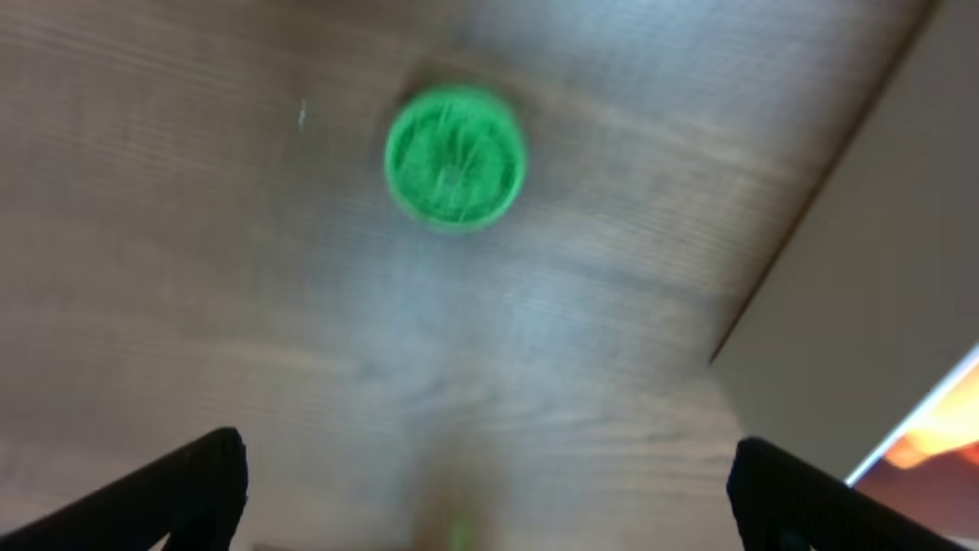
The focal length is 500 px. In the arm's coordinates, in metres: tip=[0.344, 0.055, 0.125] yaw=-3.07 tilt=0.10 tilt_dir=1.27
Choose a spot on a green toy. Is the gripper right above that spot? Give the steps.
Green toy: at (456, 152)
Going straight down, the gripper lands at: (499, 217)
Error right in the image ≈ -0.015 m
Error up in the image ≈ 0.024 m
Image right, in the arm's axes = (cos(yaw), sin(yaw)) = (cos(-3.07), sin(-3.07)) = (-0.997, -0.072)
Image up, in the arm's axes = (-sin(yaw), cos(yaw)) = (0.072, -0.997)
Move = error right × image right + error up × image up = -0.015 × (-0.997, -0.072) + 0.024 × (0.072, -0.997) = (0.017, -0.023) m
Goal = tip + move = (0.344, 0.055) + (0.017, -0.023) = (0.361, 0.032) m
Distance to move = √(0.017² + (-0.023)²) = 0.029 m
Lined up (within 0.02 m)? 0.029 ≥ 0.02, so no
